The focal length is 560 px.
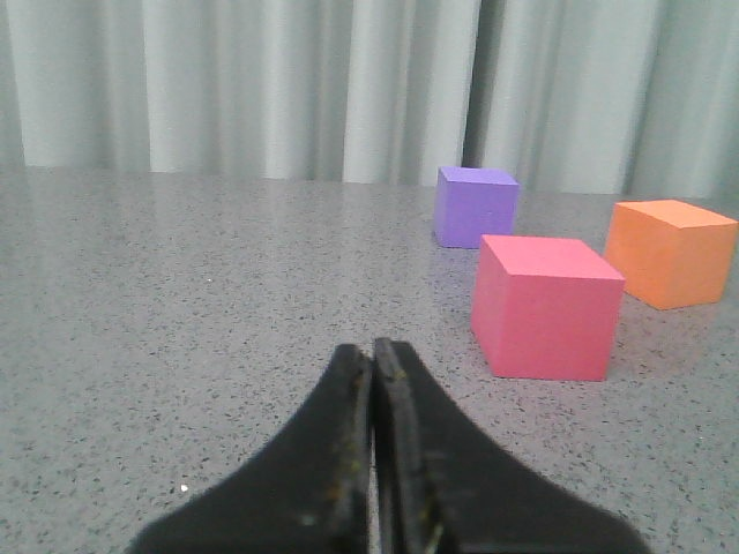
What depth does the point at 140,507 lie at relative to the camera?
20.8 cm

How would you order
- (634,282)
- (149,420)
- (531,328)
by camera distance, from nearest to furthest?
1. (149,420)
2. (531,328)
3. (634,282)

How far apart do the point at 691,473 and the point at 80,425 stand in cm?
26.4

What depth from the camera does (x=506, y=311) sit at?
0.29 m

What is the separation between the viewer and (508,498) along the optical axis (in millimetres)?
64

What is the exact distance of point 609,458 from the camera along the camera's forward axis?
249 mm

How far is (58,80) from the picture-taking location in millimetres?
663

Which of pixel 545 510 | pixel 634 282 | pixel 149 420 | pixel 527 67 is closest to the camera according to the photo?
pixel 545 510

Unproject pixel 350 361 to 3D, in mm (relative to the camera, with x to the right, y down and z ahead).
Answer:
(-4, 22, 111)

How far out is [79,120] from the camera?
2.261 feet

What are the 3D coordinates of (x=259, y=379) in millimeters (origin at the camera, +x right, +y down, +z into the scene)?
(-57, 65, 289)

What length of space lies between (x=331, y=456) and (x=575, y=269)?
0.25 metres

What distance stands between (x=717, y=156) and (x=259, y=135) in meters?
0.58

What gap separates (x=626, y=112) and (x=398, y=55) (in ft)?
0.93

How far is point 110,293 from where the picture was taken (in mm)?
370

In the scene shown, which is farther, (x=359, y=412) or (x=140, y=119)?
(x=140, y=119)

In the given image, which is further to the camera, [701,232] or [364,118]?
[364,118]

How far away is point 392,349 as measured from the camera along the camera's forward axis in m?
0.12

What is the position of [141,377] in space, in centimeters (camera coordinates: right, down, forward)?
(-11.4, 6.3, 28.4)

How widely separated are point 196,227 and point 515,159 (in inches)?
16.24

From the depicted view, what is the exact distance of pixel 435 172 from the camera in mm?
715

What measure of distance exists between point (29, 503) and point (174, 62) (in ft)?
1.83
